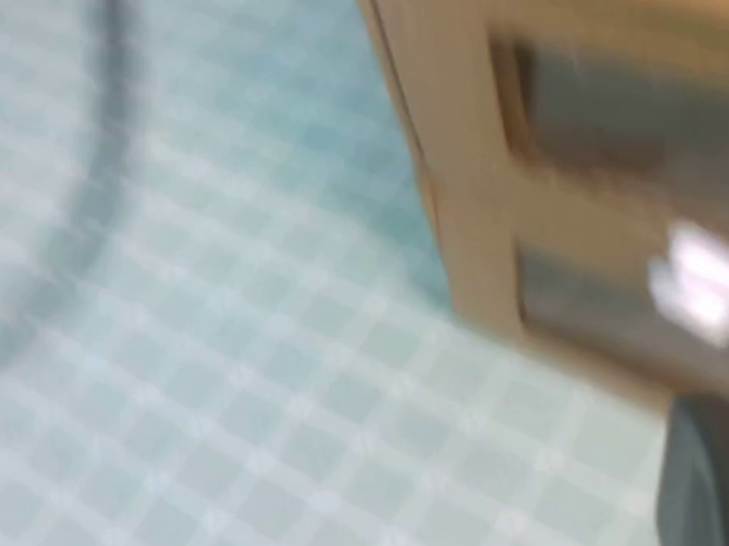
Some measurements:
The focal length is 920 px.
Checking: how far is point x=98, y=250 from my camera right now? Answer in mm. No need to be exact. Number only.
608
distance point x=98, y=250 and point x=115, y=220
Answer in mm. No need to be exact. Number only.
25
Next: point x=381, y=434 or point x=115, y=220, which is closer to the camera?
point x=381, y=434
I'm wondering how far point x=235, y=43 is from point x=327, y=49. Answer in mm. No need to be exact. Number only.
74
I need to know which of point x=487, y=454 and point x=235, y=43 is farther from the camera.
point x=235, y=43
